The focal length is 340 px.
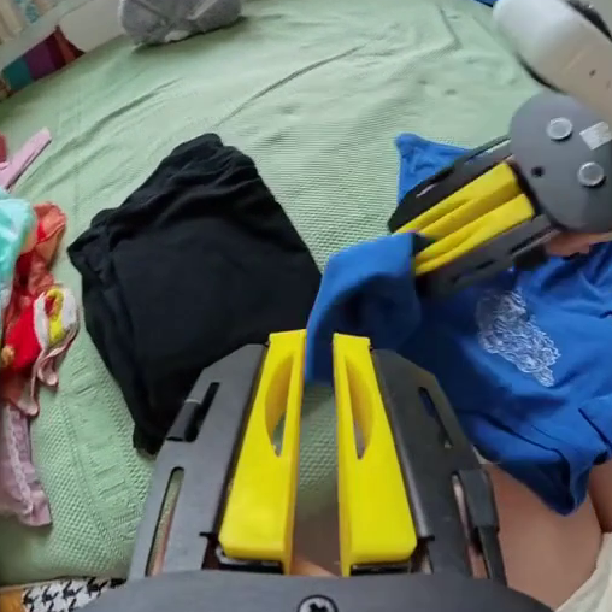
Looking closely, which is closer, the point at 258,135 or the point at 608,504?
the point at 608,504

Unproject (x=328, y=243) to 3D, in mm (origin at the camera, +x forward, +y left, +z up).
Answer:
(435, -28, 81)

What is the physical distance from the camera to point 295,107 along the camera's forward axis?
1.858 feet

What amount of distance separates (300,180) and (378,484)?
0.472 m

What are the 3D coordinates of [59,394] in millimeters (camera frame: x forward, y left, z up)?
(375, 335, -107)

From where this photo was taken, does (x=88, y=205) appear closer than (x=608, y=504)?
No

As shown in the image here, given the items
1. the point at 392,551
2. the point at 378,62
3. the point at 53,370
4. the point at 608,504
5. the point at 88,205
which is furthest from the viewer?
the point at 378,62

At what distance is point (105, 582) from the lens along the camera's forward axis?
0.966 ft

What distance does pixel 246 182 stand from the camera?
38.9 centimetres

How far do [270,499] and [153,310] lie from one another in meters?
0.304

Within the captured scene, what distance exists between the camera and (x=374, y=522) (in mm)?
61

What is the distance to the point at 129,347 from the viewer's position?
31.9 centimetres

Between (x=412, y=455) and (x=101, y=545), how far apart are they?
0.422 metres

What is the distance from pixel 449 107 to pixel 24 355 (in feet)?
2.624

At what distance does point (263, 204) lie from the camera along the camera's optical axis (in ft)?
1.285

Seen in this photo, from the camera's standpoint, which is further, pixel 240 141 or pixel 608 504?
pixel 240 141

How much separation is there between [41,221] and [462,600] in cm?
75.7

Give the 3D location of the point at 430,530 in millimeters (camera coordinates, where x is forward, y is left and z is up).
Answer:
(58, -26, -47)

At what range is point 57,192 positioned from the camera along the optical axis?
1.847 ft

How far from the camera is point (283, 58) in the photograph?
0.684 m

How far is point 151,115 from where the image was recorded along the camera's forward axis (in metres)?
0.626

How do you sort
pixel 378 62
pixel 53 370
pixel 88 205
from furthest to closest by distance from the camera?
pixel 378 62, pixel 88 205, pixel 53 370

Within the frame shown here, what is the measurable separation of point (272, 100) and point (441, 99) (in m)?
0.319
